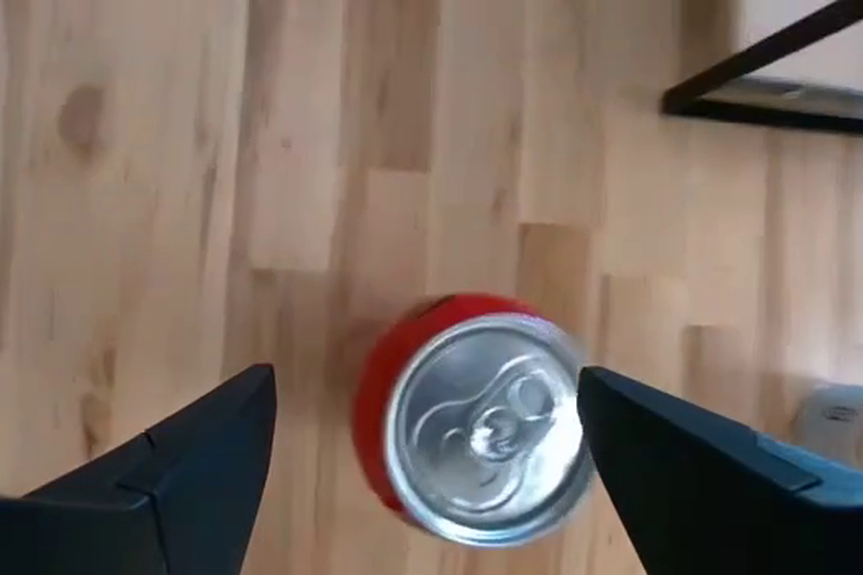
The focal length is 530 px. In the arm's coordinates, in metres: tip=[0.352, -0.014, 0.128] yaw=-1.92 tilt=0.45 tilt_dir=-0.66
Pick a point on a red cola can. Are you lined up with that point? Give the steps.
Red cola can: pixel (478, 423)
Spot straight below the gripper: (429, 381)
Gap right in the image ≈ 0.011 m
Gap up in the image ≈ -0.010 m
Image right, in the arm's axes = (cos(yaw), sin(yaw)) = (cos(-1.92), sin(-1.92)) = (-0.342, -0.940)
Image up, in the arm's axes = (-sin(yaw), cos(yaw)) = (0.940, -0.342)
Move = gap right × image right + gap up × image up = 0.011 × (-0.342, -0.940) + (-0.010) × (0.940, -0.342) = (-0.013, -0.007) m
Target = tip + move = (0.352, -0.014) + (-0.013, -0.007) = (0.339, -0.021) m
Length of the move = √((-0.013)² + (-0.007)²) = 0.015 m
Lined up (within 0.02 m)? 0.015 < 0.02, so yes
